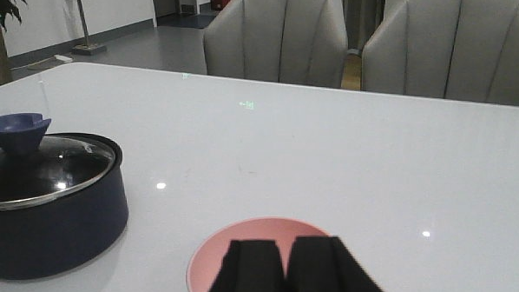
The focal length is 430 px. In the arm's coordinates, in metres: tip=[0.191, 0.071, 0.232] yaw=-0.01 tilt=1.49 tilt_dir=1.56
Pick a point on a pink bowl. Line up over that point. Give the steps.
Pink bowl: pixel (205, 263)
Spot straight below the gripper: (286, 270)
Gap right in the picture ≈ -0.075 m
Gap up in the picture ≈ 0.212 m
Picture right, in the arm's axes = (cos(yaw), sin(yaw)) = (cos(-0.01), sin(-0.01)) = (1.000, -0.010)
Picture up, in the arm's axes = (-sin(yaw), cos(yaw)) = (0.010, 1.000)
Move = gap right × picture right + gap up × picture up = -0.075 × (1.000, -0.010) + 0.212 × (0.010, 1.000) = (-0.073, 0.213) m
Target = tip + move = (0.191, 0.071) + (-0.073, 0.213) = (0.118, 0.284) m
Length of the move = √((-0.073)² + 0.213²) = 0.225 m
Lined up already (within 0.02 m)? 0.225 ≥ 0.02, so no
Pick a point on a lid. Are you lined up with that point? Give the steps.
Lid: pixel (68, 163)
Spot straight below the gripper: (286, 270)
Gap right in the picture ≈ -0.219 m
Gap up in the picture ≈ 0.298 m
Picture right, in the arm's axes = (cos(yaw), sin(yaw)) = (cos(-0.01), sin(-0.01)) = (1.000, -0.010)
Picture up, in the arm's axes = (-sin(yaw), cos(yaw)) = (0.010, 1.000)
Move = gap right × picture right + gap up × picture up = -0.219 × (1.000, -0.010) + 0.298 × (0.010, 1.000) = (-0.216, 0.300) m
Target = tip + move = (0.191, 0.071) + (-0.216, 0.300) = (-0.025, 0.371) m
Length of the move = √((-0.216)² + 0.300²) = 0.370 m
Lined up (within 0.02 m)? 0.370 ≥ 0.02, so no
